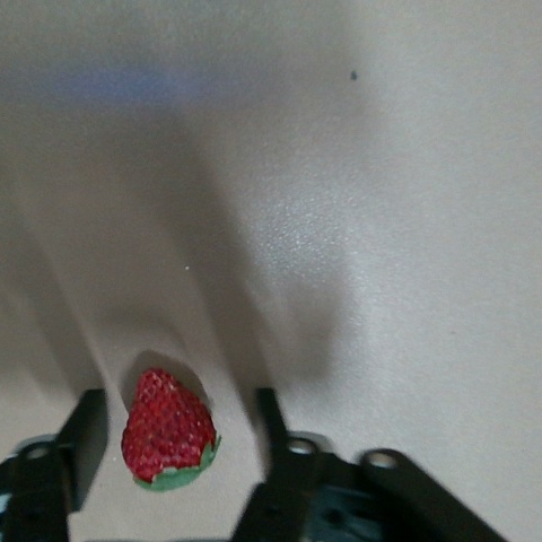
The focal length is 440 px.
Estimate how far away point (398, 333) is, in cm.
14.1
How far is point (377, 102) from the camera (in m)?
0.12
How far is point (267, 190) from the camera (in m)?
0.13
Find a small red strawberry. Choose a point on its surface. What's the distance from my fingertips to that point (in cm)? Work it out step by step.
Where the fingertips would meet: pixel (180, 431), depth ≈ 16.4 cm
Small red strawberry: pixel (169, 440), depth ≈ 13.2 cm
Forward = object depth - fingertip depth = 13.2 - 16.4 = -3.2 cm
Right of the fingertips ≈ -0.1 cm
Down from the fingertips ≈ -0.9 cm
Straight-line distance = √(forward² + right² + down²) = √((-3.2)² + (-0.1)² + (-0.9)²) = 3.3 cm
